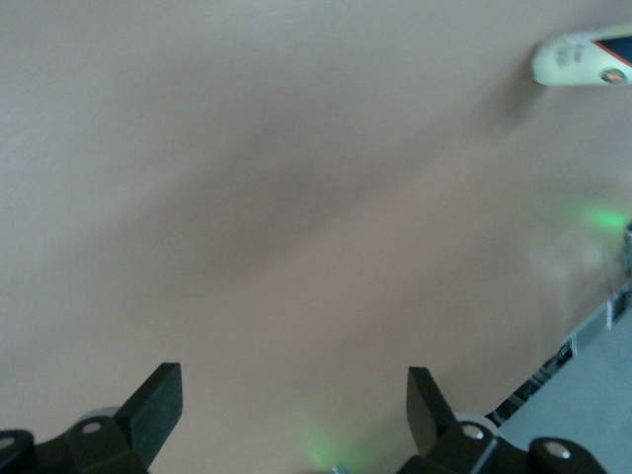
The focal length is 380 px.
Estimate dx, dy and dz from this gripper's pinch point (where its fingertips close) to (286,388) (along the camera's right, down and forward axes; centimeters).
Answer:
(-3.8, 15.9, 41.0)

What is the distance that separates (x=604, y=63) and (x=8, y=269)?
738 mm

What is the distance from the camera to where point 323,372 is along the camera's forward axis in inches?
23.56

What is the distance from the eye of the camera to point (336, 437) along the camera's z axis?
663mm

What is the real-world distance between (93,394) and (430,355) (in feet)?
1.78

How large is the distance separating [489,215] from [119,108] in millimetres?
577

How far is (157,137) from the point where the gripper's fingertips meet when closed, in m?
0.32

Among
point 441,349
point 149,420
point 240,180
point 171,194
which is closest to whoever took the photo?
point 149,420

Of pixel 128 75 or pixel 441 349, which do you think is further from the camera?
pixel 441 349

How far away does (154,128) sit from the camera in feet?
1.26

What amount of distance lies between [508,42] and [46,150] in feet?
1.99

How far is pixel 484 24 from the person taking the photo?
53.0 cm

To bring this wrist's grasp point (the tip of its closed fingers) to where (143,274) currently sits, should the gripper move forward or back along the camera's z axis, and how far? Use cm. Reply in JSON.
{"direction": "forward", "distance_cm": 26.1}

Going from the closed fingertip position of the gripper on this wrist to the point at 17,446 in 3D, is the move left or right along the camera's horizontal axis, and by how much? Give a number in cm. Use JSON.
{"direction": "left", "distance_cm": 6.4}

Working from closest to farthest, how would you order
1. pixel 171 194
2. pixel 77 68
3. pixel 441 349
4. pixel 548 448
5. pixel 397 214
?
pixel 548 448 → pixel 77 68 → pixel 171 194 → pixel 397 214 → pixel 441 349

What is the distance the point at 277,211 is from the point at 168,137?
15.1 centimetres

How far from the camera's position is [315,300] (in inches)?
21.53

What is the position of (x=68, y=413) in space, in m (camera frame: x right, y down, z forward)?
(-0.287, 0.197, 0.435)

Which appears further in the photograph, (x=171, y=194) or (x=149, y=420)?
(x=171, y=194)

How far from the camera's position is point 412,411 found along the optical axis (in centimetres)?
14.2

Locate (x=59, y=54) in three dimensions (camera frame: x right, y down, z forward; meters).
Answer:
(-0.228, -0.164, 0.334)

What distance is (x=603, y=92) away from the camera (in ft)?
2.31

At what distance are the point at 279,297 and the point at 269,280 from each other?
32 millimetres

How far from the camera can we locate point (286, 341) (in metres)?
0.55

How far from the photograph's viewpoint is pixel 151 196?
15.90 inches

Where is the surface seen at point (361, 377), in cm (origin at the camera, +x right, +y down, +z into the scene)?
(7.2, 23.0, 64.4)
